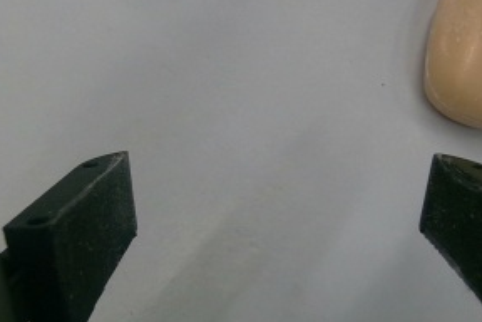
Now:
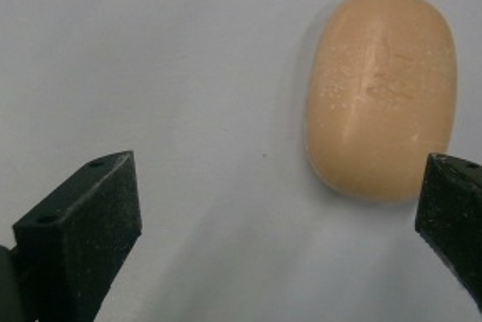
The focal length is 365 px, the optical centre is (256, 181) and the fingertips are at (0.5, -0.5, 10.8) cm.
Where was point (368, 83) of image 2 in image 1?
out of view
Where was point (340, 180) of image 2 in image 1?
[458, 100]
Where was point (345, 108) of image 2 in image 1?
[469, 41]
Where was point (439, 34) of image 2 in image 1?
out of view
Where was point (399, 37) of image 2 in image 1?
out of view
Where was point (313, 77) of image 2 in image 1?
[438, 17]
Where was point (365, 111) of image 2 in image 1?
out of view
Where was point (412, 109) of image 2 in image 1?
out of view
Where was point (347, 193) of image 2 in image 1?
[459, 117]
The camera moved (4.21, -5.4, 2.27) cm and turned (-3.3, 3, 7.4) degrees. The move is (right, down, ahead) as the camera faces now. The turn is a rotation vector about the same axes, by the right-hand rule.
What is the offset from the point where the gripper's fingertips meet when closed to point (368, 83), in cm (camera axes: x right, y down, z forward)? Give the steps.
Same point in image 1: out of view, so can't triangulate
Estimated depth ≈ 13.4 cm
Right of the camera = (x - centre x) · depth / focal length = (368 - 256) · 13.4 / 365 = 4.1 cm
Down from the camera = (y - centre y) · depth / focal length = (83 - 181) · 13.4 / 365 = -3.6 cm
Offset = (right, down, depth) - fingertips = (4.1, -3.6, 13.4) - (0.5, -0.5, 10.8) = (3.6, -3.1, 2.6) cm
Is that point where the fingertips would close? no
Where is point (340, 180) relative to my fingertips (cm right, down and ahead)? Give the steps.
Same point in image 1: (458, 100)
Lens distortion: small
With the camera's turn undone = (458, 100) rotated by (3.3, -3, -7.4) degrees = (424, 56)
Shift in y = 56 - 180 = -124 px
Pixels from centre = 56 - 181 = -125 px
Depth = (focal length · move down - pixels from centre · move ahead) / shift = (365 · (-5.4) - (-125) · 2.27) / (-124) = (-1971 - (-283.75)) / (-124) = -1687.25 / (-124) = 13.6 cm
Right of the camera = (x - centre x) · depth / focal length = (340 - 256) · 13.6 / 365 = 3.1 cm
Down from the camera = (y - centre y) · depth / focal length = (180 - 181) · 13.6 / 365 = 0.0 cm
Offset = (right, down, depth) - fingertips = (3.1, 0.0, 13.6) - (0.5, -0.5, 10.8) = (2.6, 0.5, 2.8) cm
Is that point where the fingertips would close? no
